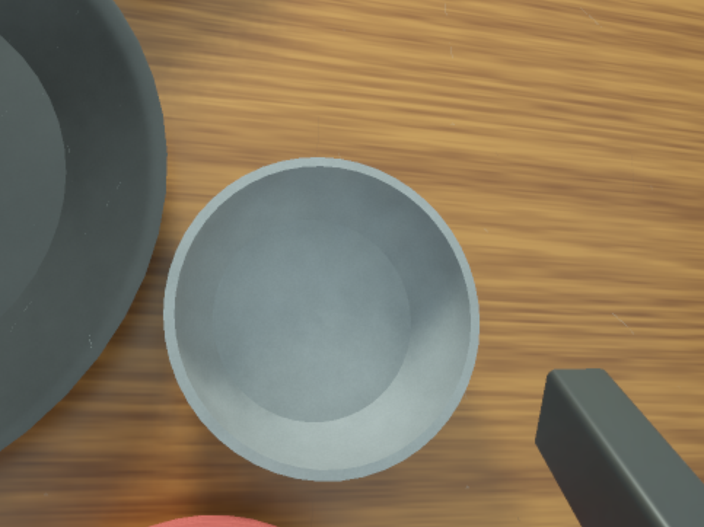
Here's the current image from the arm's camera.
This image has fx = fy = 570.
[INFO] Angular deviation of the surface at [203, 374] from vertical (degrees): 33°
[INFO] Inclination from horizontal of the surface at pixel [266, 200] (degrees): 58°
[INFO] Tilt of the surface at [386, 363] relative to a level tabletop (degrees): 0°
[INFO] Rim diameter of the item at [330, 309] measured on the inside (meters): 0.104 m
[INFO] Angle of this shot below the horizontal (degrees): 70°
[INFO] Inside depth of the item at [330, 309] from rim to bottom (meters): 0.024 m
